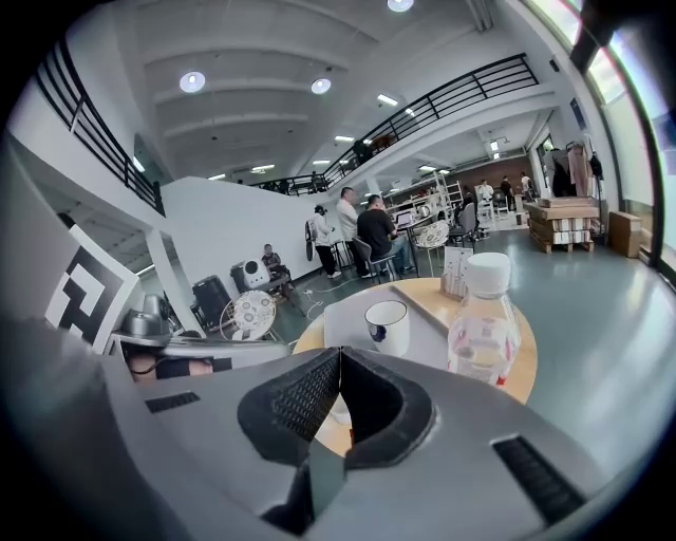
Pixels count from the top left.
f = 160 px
1. How far from the camera would you say pixel (445, 140) is? I need it in m. Roughly is fine. Tell me briefly.
The depth of pixel (445, 140) is 2.7 meters.
2. How far away does the bottle sit from the point where this was shot? I need it in m. Roughly is fine. Answer in a sentence. Write "absent" for anything that's not in the picture.
The bottle has a depth from the camera of 0.1 meters.
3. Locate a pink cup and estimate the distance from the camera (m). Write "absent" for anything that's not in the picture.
absent
4. Where in the image can you see the cup? Write "absent" for anything that's not in the picture.
(387, 324)
